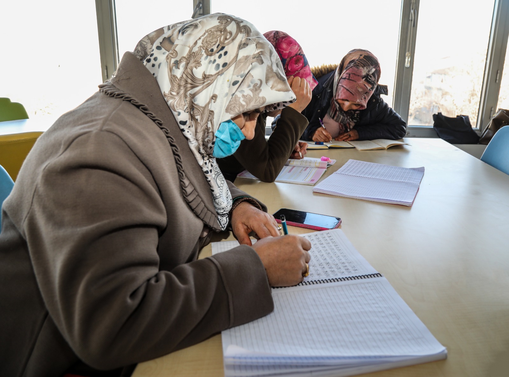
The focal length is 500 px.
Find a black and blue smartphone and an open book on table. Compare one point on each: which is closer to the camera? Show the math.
Black and blue smartphone: at (308, 219), depth ≈ 88.2 cm
Open book on table: at (373, 183), depth ≈ 108.0 cm
Comparison: 88.2 < 108.0
Answer: black and blue smartphone
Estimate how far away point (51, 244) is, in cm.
55.8
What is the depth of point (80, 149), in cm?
57.6
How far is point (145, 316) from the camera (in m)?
0.57
